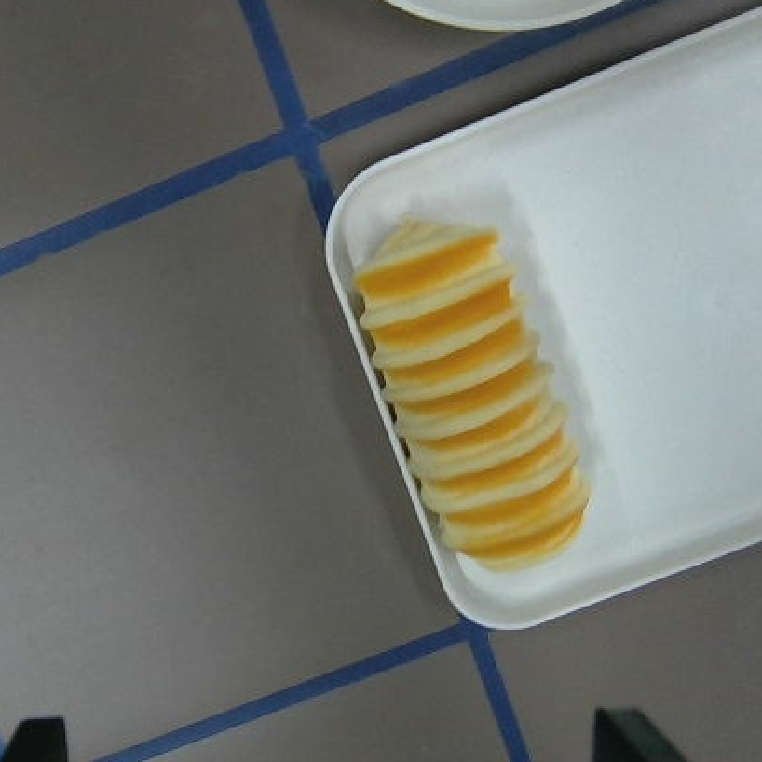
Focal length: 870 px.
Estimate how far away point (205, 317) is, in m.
0.365
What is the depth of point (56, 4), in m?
0.329
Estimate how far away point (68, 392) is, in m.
0.371
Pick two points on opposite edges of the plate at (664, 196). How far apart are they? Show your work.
Real size ≈ 22.3 cm
Edge pixels: (572, 85), (748, 544)
Size in pixels = √((748 − 572)² + (544 − 85)²) = 492 px
